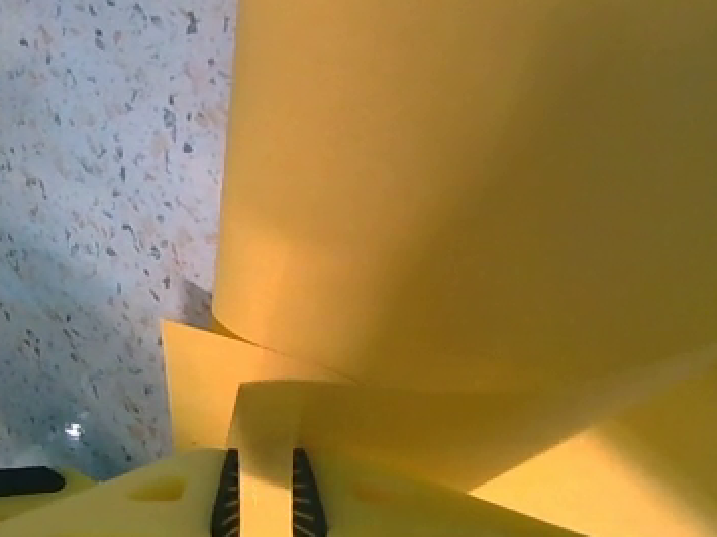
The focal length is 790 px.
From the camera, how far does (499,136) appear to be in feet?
0.339

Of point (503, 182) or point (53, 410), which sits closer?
point (503, 182)

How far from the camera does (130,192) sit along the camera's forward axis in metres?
0.145

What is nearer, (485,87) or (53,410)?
(485,87)

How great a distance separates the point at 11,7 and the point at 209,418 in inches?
3.58

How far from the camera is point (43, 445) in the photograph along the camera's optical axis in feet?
0.647

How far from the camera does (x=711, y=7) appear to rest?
3.29 inches

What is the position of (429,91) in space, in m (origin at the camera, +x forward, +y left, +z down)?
(0.105, -0.009, -0.024)

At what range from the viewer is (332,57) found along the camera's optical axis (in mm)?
110

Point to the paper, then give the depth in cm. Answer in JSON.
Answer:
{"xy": [554, 45], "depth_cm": 9.5}

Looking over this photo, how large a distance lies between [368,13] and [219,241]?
0.050 metres

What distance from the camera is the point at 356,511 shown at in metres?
0.075

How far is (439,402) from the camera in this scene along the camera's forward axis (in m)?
0.124

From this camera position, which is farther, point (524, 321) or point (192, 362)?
point (192, 362)

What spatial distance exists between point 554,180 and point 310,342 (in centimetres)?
5.1

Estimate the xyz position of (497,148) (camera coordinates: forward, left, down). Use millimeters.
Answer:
(104, -18, -16)

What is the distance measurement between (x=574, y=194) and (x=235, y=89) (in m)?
0.054

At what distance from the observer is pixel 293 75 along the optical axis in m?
0.115
